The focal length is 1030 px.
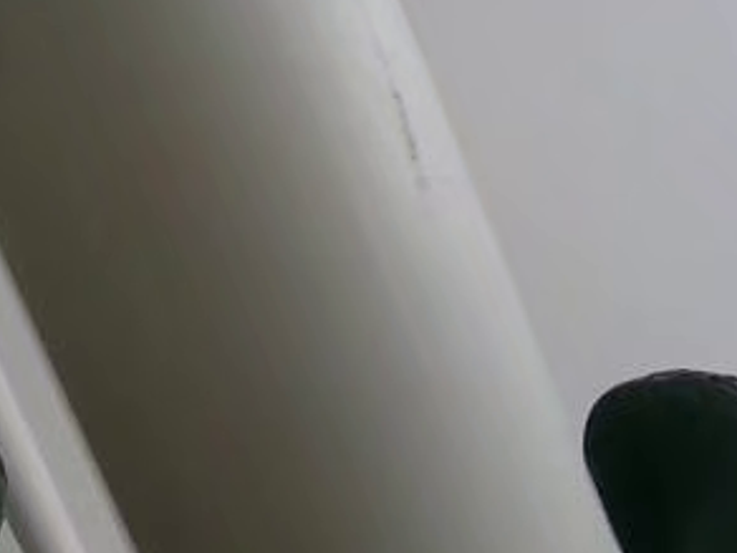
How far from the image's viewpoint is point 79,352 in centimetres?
7.2

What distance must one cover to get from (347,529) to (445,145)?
30 mm

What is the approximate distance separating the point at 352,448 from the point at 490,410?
0.012 metres

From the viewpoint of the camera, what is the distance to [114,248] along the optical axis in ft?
0.219

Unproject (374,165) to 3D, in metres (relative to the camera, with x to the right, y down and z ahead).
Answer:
(0.000, -0.008, 0.071)

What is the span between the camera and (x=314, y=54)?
0.224 feet

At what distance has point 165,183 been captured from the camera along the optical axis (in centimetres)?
6.5

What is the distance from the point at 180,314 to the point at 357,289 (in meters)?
0.012

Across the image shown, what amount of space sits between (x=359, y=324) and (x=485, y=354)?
0.038 ft

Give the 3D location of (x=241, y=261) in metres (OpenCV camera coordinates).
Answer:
(-0.008, -0.001, 0.066)

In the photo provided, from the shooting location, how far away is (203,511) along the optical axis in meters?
0.069

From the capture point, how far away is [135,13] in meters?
0.064

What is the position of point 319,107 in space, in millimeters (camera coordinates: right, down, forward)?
(-3, -11, 68)

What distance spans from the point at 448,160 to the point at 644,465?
0.033m

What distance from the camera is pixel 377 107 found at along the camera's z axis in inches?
2.83

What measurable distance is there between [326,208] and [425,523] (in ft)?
0.075

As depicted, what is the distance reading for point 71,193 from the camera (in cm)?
6.7

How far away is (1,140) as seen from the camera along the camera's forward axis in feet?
0.226
